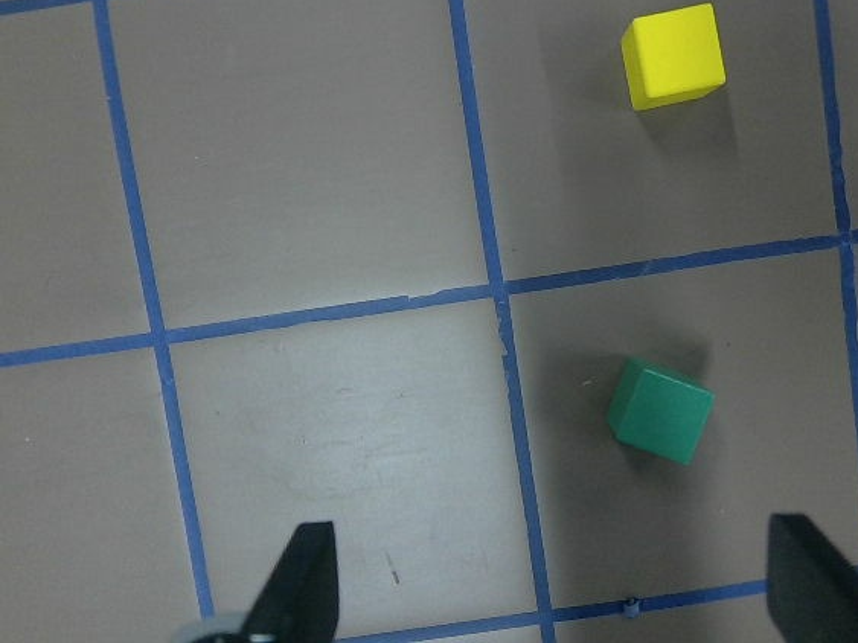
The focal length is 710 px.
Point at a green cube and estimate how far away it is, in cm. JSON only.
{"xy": [659, 409], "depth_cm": 44.6}
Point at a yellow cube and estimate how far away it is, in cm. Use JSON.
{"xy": [674, 57], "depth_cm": 43.2}
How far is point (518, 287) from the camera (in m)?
0.490
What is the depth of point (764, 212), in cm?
48.6
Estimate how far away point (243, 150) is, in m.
0.483
